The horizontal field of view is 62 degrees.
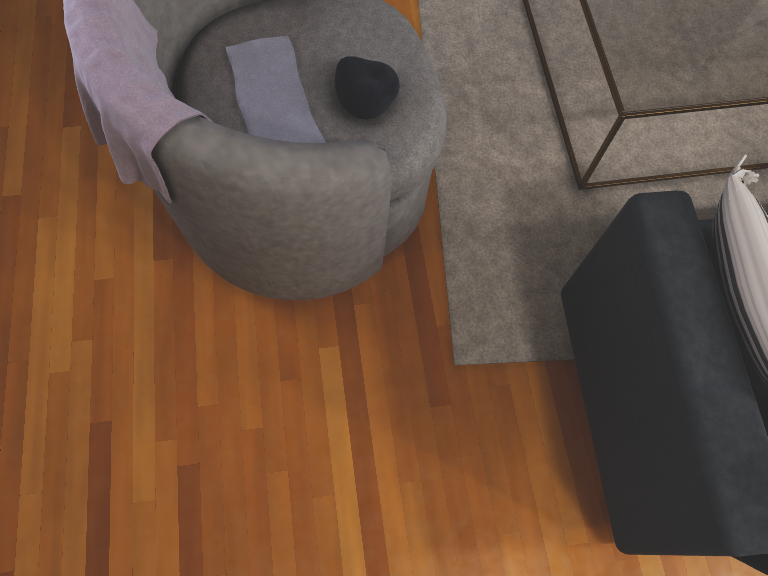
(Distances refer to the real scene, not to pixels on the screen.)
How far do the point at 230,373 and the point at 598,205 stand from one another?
48.12 inches

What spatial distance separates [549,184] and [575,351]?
597mm

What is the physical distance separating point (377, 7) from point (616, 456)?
1.272 meters

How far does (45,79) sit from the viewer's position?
213.6cm

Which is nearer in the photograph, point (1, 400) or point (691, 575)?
point (691, 575)

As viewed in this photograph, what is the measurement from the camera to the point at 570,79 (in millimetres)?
2182

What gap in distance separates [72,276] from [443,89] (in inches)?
51.59

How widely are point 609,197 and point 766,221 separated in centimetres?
82.9

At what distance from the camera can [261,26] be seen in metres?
1.649

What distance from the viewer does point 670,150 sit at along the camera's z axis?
208.2cm

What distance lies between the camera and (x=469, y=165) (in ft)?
6.699

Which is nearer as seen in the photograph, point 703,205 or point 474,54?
point 703,205

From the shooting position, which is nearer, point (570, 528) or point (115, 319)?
point (570, 528)

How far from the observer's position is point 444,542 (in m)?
1.620

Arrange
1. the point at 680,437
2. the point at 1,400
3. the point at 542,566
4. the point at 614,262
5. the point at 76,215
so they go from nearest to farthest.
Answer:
the point at 680,437 → the point at 614,262 → the point at 542,566 → the point at 1,400 → the point at 76,215

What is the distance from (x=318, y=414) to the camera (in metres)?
1.735

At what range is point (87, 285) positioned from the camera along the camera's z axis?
1.861m

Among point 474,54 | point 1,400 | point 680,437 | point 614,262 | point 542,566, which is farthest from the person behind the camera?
point 474,54

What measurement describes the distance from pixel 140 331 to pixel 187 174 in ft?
2.500

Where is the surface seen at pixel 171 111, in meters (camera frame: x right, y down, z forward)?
(-0.385, -0.320, 1.160)

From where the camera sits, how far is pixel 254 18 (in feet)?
5.440

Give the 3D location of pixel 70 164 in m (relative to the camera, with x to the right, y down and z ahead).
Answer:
(-0.987, -0.389, 2.014)

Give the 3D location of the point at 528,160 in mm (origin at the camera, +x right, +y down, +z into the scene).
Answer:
(464, -409, 2054)
